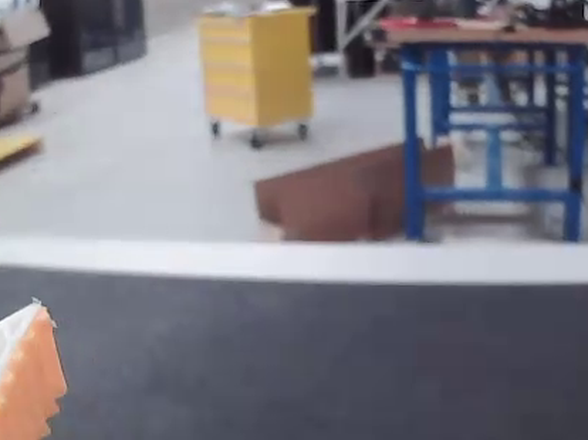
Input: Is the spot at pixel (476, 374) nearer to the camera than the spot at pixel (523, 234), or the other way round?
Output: spot at pixel (476, 374)
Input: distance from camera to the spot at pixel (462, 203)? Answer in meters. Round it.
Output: 3.7
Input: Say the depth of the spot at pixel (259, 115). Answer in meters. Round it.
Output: 5.0
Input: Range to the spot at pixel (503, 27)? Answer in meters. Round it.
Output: 2.8
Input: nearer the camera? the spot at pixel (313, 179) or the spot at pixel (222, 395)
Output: spot at pixel (222, 395)
